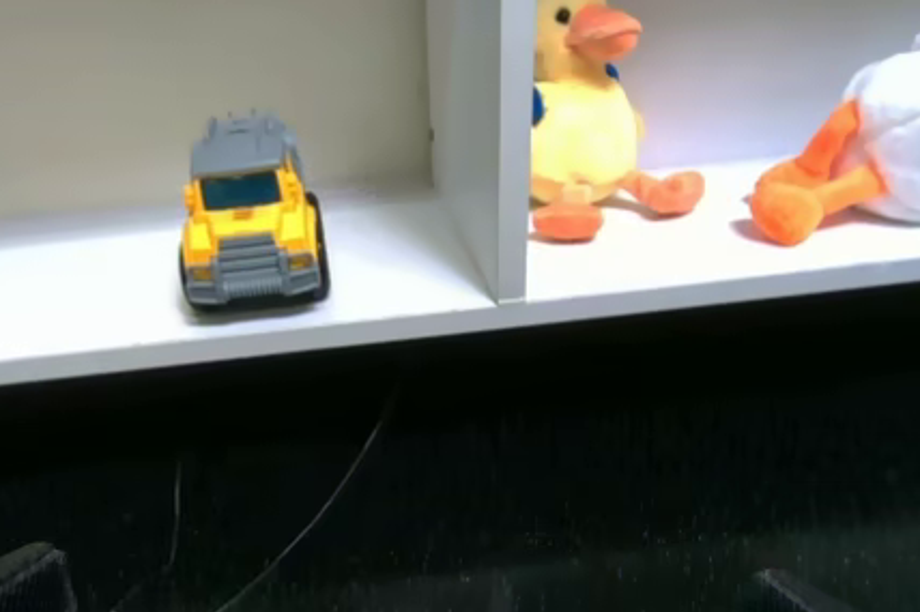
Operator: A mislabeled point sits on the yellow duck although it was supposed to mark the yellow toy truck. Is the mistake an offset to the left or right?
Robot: right
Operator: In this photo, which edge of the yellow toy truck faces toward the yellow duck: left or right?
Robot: right
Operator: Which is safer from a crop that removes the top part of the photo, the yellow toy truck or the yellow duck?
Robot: the yellow toy truck
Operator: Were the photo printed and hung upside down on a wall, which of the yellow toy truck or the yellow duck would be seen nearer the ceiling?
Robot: the yellow toy truck
